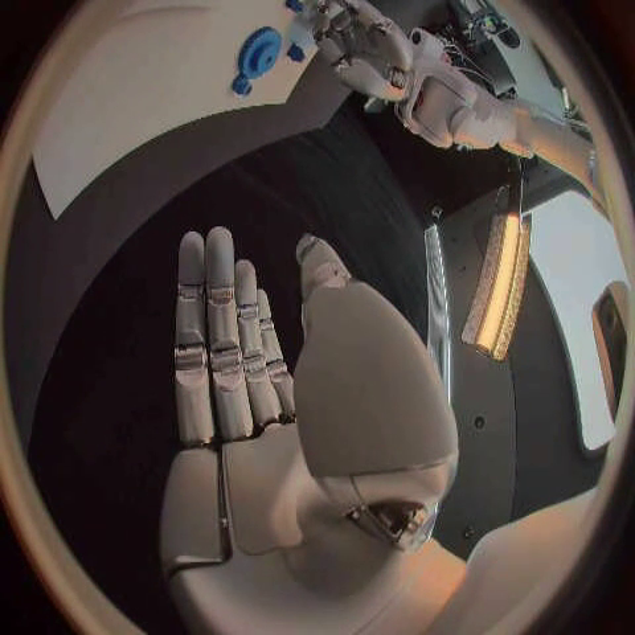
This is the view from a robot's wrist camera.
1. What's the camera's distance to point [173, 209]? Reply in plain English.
Looking through the camera, point [173, 209] is about 0.220 m away.
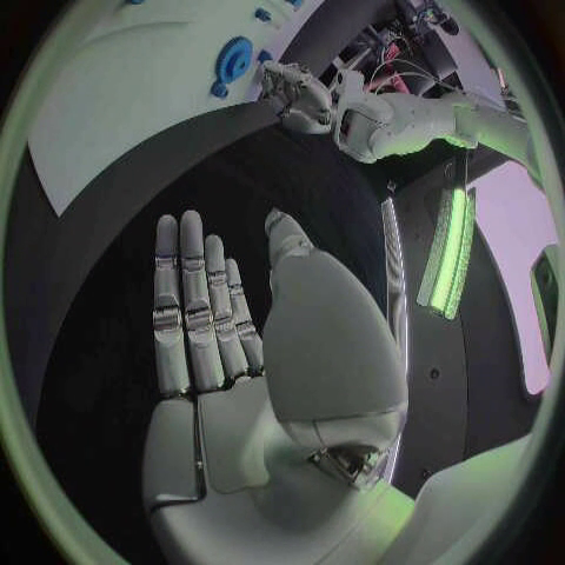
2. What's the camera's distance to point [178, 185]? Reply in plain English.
Looking through the camera, point [178, 185] is about 0.260 m away.
